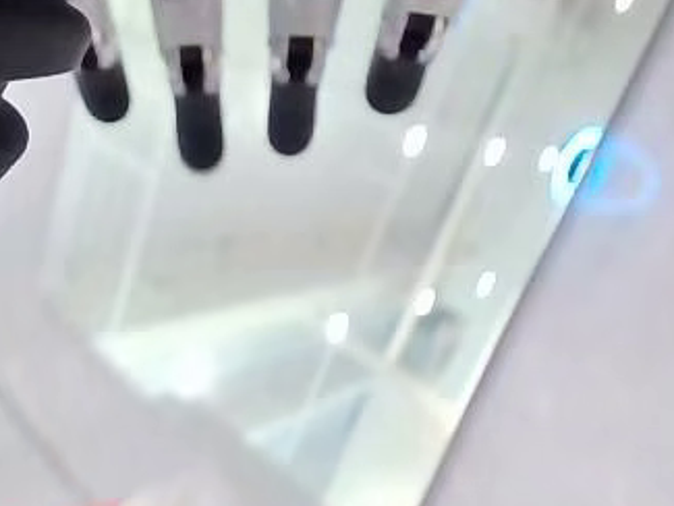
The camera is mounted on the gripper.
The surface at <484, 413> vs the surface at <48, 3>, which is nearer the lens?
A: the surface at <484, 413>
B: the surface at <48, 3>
B
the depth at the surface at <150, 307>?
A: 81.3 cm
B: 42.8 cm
A
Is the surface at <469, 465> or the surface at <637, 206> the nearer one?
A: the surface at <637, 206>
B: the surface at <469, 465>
A
